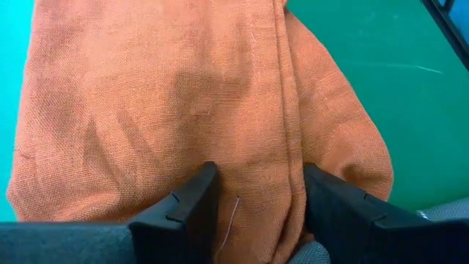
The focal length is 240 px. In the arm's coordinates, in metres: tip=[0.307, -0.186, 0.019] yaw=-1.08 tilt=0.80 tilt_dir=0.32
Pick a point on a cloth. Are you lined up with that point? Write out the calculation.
Cloth: pixel (174, 83)
Going straight down, the gripper lands at: (258, 175)
Offset right in the picture ≈ -0.041 m
Offset up in the picture ≈ 0.036 m
Picture right, in the arm's axes = (cos(yaw), sin(yaw)) = (cos(-1.08), sin(-1.08)) = (0.471, -0.882)
Picture up, in the arm's axes = (-sin(yaw), cos(yaw)) = (0.882, 0.471)
Move = offset right * picture right + offset up * picture up = -0.041 * (0.471, -0.882) + 0.036 * (0.882, 0.471) = (0.012, 0.053) m
New position = tip + move = (0.307, -0.186) + (0.012, 0.053) = (0.319, -0.133) m
Length of the move = sqrt(0.012^2 + 0.053^2) = 0.054 m
Lined up (within 0.02 m)? 0.054 >= 0.02, so no
